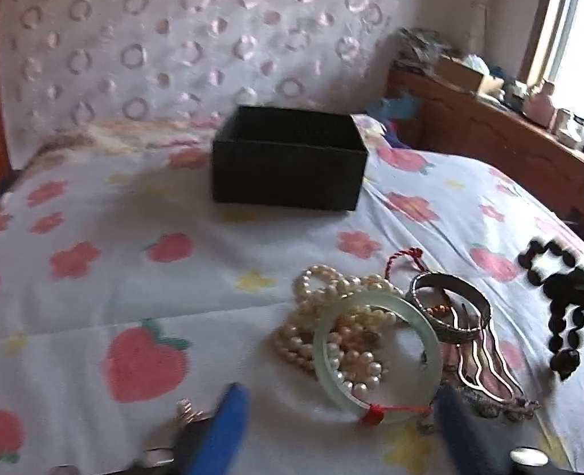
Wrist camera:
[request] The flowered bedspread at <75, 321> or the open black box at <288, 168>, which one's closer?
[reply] flowered bedspread
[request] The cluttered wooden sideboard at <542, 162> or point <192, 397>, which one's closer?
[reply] point <192, 397>
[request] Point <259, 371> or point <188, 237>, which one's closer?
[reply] point <259, 371>
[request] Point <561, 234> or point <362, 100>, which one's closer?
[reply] point <561, 234>
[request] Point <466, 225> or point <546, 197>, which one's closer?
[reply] point <466, 225>
